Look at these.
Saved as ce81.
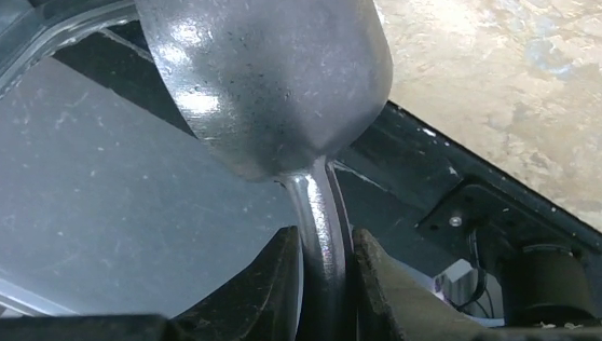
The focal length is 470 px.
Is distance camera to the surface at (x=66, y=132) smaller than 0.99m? Yes.
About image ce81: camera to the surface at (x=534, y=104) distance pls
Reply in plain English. The camera is 0.288m from the surface at (x=534, y=104).
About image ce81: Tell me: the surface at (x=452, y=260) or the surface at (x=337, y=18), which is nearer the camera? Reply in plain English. The surface at (x=337, y=18), by the look of it.
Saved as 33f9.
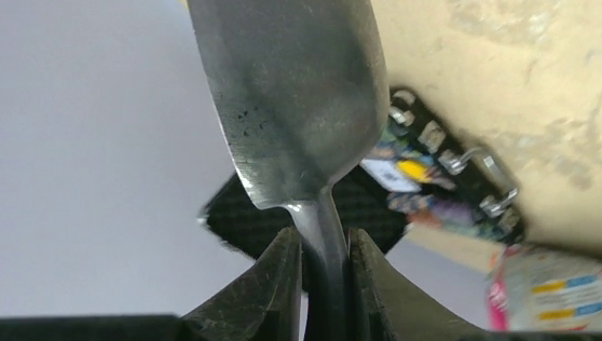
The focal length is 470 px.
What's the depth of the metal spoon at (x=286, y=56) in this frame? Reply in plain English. 0.099m from the camera.
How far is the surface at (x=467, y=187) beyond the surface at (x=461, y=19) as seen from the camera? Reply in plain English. About 0.179m further away.
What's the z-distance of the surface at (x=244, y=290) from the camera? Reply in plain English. 0.093m or so.
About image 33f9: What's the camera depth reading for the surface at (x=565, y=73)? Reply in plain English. 0.350m.
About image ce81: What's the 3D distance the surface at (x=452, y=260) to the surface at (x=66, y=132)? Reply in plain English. Estimated: 0.336m.
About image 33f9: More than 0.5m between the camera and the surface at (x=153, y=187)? Yes.
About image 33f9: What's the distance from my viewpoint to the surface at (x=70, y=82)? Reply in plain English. 0.605m or so.
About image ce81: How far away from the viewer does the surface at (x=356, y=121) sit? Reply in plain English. 0.106m from the camera.
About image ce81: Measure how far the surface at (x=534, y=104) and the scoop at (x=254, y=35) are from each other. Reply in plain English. Somewhere around 0.254m.
